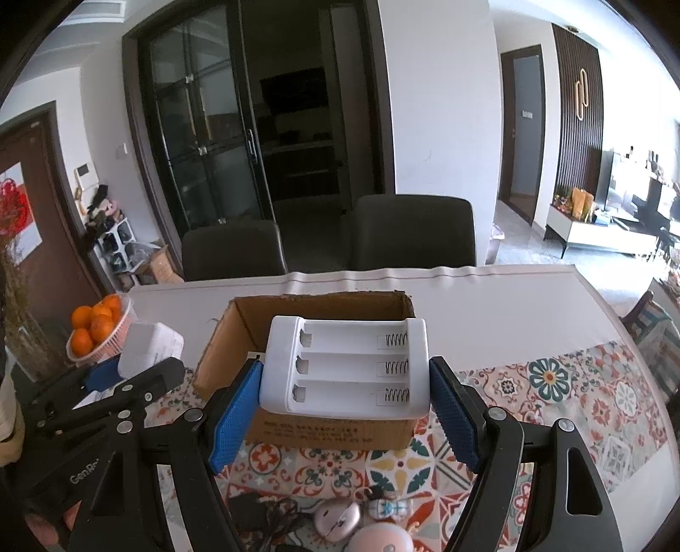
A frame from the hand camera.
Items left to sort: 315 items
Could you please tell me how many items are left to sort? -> There are 315 items left to sort.
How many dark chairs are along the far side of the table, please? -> There are two dark chairs along the far side of the table.
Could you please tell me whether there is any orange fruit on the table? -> Yes, there is orange fruit on the table.
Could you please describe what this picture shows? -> A black gripper with blue pads holds a white battery charger in front of an open cardboard box on a table with a patterned cloth, with chairs and a home interior behind it.
Give me the depth of the point located at column 148, row 347. -> roughly 126 millimetres
What's the range from the camera to the point located at column 391, row 507? -> roughly 217 millimetres
